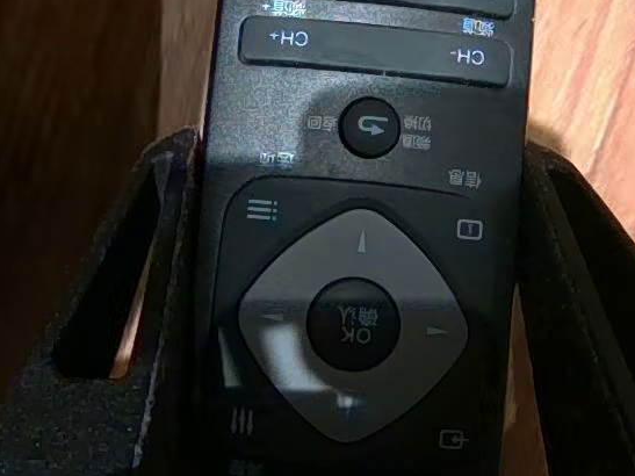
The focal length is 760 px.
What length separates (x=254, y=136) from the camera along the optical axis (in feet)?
0.295

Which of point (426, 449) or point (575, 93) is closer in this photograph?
point (426, 449)

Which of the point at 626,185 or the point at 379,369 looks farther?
the point at 626,185

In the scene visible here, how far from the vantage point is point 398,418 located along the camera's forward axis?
88 millimetres

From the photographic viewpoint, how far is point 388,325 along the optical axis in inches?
3.46

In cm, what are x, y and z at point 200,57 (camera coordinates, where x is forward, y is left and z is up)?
(14.0, 2.2, 3.4)

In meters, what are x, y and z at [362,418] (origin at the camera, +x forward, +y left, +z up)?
(0.087, -0.005, -0.020)

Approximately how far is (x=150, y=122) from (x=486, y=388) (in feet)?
0.278

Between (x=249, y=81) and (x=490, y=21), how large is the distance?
0.102ft

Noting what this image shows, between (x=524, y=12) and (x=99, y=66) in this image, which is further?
(x=99, y=66)

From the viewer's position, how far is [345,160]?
9.0 centimetres

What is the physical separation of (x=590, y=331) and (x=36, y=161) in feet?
0.335

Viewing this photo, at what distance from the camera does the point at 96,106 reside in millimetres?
138

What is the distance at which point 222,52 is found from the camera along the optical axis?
91mm

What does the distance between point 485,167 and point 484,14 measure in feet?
0.063

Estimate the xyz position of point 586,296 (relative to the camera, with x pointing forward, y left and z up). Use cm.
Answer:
(7.5, -2.6, -0.6)

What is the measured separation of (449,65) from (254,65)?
0.078 ft

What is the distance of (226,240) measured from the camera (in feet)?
0.291

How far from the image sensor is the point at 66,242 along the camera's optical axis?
0.458ft

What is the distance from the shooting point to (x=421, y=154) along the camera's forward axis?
9.0cm
